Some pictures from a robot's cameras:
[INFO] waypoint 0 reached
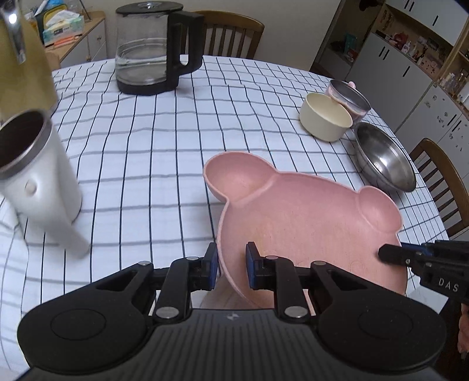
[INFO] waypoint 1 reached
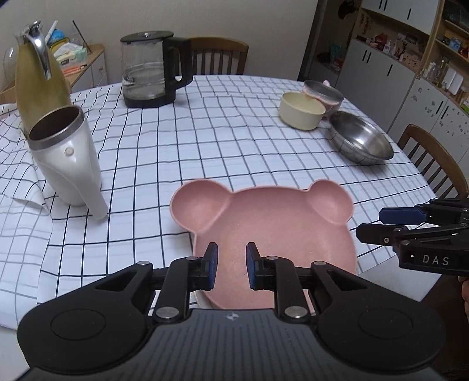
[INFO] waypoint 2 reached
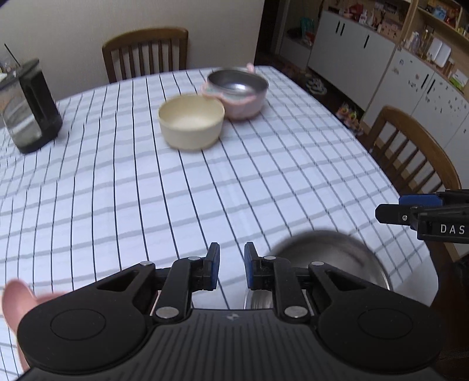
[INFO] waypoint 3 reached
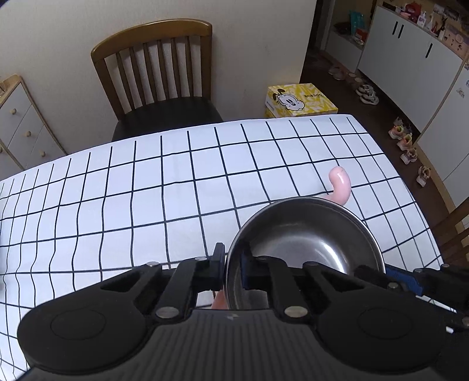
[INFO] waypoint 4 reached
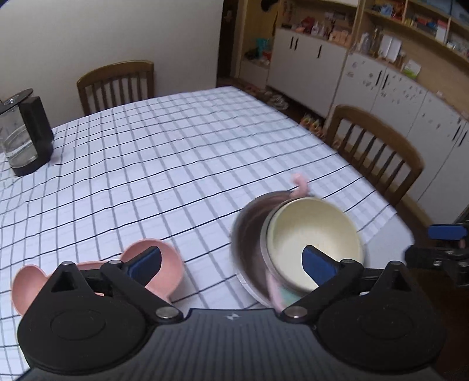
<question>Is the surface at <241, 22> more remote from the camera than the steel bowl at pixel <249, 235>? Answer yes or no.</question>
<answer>Yes.</answer>
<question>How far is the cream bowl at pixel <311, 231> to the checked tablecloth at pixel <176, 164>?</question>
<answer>28.7cm.</answer>
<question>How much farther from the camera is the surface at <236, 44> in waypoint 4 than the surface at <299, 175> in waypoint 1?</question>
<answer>229.6cm.</answer>
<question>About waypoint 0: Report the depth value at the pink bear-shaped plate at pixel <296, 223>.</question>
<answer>19.9cm.</answer>
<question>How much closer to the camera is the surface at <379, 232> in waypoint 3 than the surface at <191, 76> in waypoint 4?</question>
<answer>105.1cm.</answer>
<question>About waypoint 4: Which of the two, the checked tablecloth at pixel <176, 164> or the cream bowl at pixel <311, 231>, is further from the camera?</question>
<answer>The checked tablecloth.</answer>
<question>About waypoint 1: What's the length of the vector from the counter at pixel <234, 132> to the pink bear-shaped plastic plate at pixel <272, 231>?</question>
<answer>25.6cm.</answer>
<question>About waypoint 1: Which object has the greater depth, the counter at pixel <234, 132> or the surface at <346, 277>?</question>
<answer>The counter at pixel <234, 132>.</answer>
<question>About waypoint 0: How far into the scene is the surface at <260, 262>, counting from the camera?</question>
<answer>10.8cm.</answer>
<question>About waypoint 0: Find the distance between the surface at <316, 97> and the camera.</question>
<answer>42.6cm.</answer>
